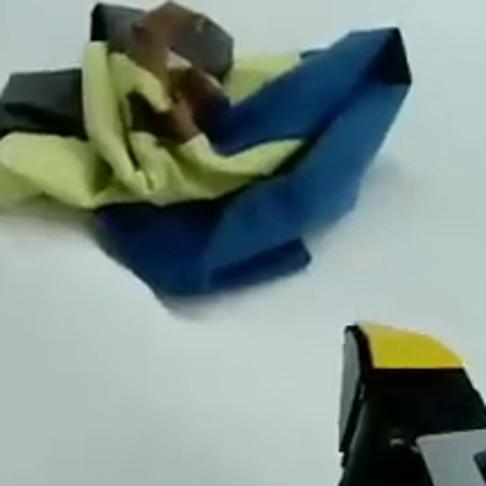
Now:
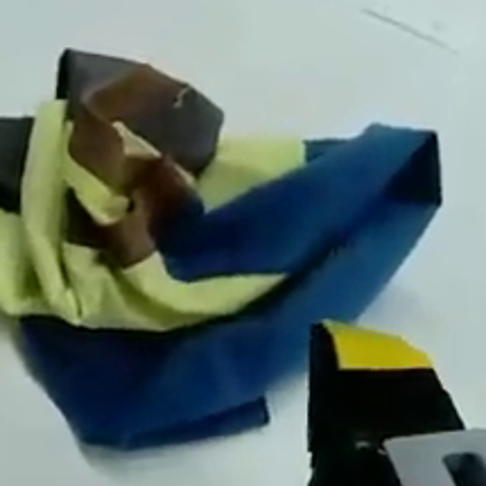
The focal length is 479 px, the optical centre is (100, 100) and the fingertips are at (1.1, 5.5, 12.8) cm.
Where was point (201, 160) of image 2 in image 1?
[223, 68]
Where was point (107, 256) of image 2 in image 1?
[165, 141]
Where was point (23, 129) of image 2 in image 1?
[65, 76]
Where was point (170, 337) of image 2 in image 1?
[222, 199]
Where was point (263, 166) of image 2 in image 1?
[270, 68]
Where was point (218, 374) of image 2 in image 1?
[266, 218]
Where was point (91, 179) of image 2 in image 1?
[149, 76]
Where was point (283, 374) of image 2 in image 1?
[314, 216]
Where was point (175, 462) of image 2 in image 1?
[241, 302]
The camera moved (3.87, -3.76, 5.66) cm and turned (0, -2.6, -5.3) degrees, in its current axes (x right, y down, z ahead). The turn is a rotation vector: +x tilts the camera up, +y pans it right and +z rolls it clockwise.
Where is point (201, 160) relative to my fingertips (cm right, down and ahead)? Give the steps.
Match in image 1: (223, 68)
Lens distortion: small
Without the rotation = (223, 68) rotated by (0, 2.6, 5.3) degrees = (249, 80)
Shift in y = 80 - 160 = -80 px
Pixels from centre = 80 - 100 = -20 px
Depth = (focal length · move down - pixels from centre · move ahead) / shift = (479 · (-3.76) - (-20) · 5.66) / (-80) = (-1801.04 - (-113.2)) / (-80) = -1687.84 / (-80) = 21.1 cm
Right of the camera ≈ 4.6 cm
Down from the camera ≈ 2.7 cm
Offset = (right, down, depth) - fingertips = (4.6, 2.7, 21.1) - (1.1, 5.5, 12.8) = (3.5, -2.8, 8.3) cm
Between the fingers? no
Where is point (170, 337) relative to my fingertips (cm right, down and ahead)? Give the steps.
Match in image 1: (222, 199)
Lens distortion: too large to triangulate
Depth ≈ 17.2 cm
Right of the camera ≈ 2.8 cm
Down from the camera ≈ 9.4 cm
Offset = (right, down, depth) - fingertips = (2.8, 9.4, 17.2) - (1.1, 5.5, 12.8) = (1.7, 3.9, 4.4) cm
Between the fingers? no
